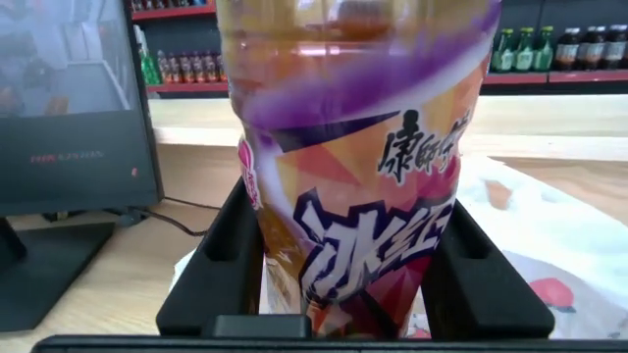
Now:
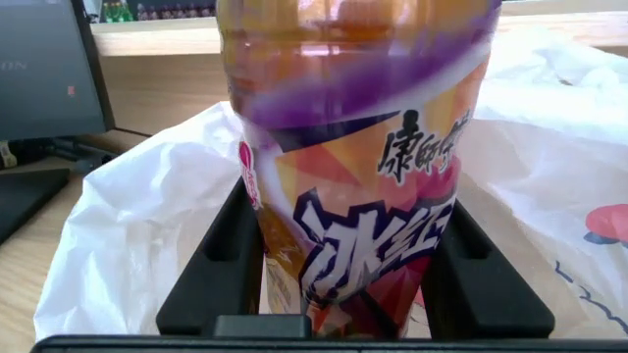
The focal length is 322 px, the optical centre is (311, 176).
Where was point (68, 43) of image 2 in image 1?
[135, 137]
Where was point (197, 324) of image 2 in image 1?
on the gripper
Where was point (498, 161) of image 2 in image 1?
hidden
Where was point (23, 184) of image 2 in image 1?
[76, 237]
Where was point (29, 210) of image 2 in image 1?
[85, 261]
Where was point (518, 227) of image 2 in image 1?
hidden
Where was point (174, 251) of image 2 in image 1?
hidden
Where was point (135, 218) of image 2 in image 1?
hidden
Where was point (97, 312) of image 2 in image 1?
out of view
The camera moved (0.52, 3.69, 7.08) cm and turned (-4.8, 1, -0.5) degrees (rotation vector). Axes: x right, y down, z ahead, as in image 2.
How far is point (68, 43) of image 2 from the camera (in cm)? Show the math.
In image 1: (135, 137)
Lens distortion: small
Corrected for the turn = (135, 137) rotated by (4.8, -1, 0.5) degrees = (126, 107)
Shift in y = 107 - 43 = 64 px
Pixels from centre = 107 - 176 = -69 px
Depth = (focal length · move down - pixels from centre · move ahead) / shift = (322 · 3.69 - (-69) · 7.08) / 64 = (1188.18 - (-488.52)) / 64 = 1676.7 / 64 = 26.2 cm
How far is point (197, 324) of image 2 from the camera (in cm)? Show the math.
In image 1: it moves with the camera, so can't triangulate
Depth ≈ 6.5 cm
